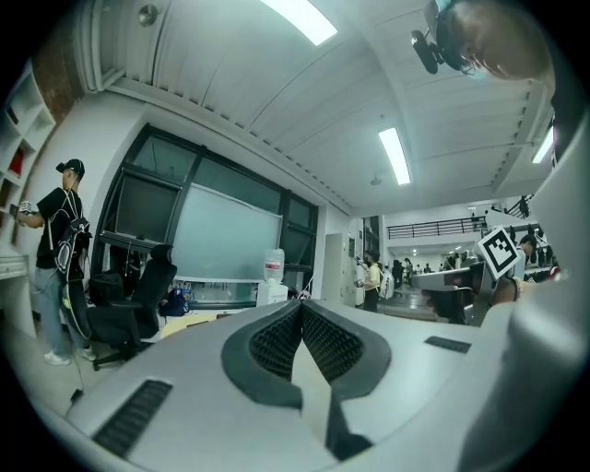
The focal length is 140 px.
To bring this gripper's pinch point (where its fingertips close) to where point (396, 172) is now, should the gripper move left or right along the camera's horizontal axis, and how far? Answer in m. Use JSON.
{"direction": "right", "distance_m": 1.413}

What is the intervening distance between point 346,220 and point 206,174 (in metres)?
3.39

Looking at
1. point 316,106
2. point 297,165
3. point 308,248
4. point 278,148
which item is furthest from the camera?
point 308,248

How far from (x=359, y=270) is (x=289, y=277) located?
163.1 cm

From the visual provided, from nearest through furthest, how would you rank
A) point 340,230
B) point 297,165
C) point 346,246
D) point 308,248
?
1. point 297,165
2. point 346,246
3. point 308,248
4. point 340,230

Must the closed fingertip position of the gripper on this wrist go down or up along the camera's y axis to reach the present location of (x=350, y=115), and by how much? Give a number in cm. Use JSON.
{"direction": "up", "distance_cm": 144.2}

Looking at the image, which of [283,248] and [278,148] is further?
[283,248]

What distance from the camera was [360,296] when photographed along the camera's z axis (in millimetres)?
3086

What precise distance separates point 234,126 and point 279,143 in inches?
27.33

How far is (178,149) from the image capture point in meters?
1.40

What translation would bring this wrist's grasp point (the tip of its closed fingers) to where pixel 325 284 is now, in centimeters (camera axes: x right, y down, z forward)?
(55.6, 94.9, 251.1)

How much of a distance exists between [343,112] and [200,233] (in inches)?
90.51

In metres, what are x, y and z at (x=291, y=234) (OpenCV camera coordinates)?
(-0.108, 0.019, 2.748)

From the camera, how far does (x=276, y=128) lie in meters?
1.62

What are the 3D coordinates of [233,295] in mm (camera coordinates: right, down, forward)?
(-995, 971, 1967)

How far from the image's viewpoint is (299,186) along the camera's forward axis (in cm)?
256.4

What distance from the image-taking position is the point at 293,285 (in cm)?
298.5

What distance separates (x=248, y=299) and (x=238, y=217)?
1362 mm

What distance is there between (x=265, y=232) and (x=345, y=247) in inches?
59.92

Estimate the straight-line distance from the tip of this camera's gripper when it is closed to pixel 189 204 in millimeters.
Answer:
2010

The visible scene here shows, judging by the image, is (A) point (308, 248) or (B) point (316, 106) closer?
(B) point (316, 106)

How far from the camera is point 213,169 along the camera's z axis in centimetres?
178.7

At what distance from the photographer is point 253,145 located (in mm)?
1776

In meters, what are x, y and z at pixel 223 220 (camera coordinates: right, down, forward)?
(-1.042, -0.182, 1.832)

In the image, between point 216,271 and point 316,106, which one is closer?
point 316,106

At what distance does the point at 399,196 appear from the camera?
2754mm

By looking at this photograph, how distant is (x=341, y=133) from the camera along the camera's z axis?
1561 millimetres
